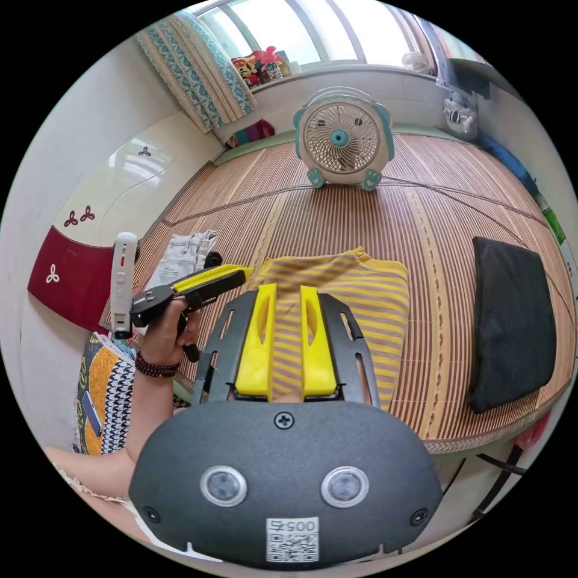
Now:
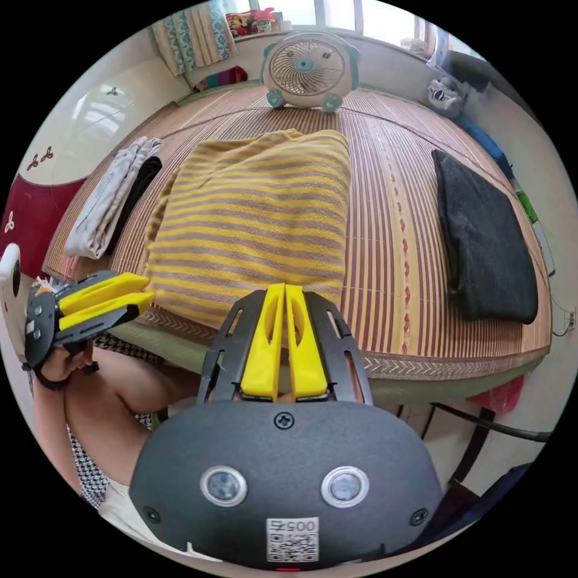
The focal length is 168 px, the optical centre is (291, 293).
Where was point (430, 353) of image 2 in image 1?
[445, 437]
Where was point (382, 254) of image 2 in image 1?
[421, 372]
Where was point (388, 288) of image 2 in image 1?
[422, 398]
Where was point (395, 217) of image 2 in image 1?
[436, 333]
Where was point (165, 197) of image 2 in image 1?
hidden
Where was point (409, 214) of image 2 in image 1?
[448, 326]
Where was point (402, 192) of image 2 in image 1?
[444, 301]
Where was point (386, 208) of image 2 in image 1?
[430, 325]
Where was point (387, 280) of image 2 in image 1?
[422, 392]
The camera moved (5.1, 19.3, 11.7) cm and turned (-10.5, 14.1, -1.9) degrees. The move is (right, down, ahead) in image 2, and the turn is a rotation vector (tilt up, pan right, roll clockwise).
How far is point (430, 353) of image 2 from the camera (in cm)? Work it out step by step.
Match in image 1: (445, 437)
Lens distortion: too large to triangulate
Depth by eye ~ 21.7 cm
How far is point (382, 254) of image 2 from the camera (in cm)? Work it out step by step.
Match in image 1: (421, 372)
Lens distortion: too large to triangulate
Depth by eye ~ 26.4 cm
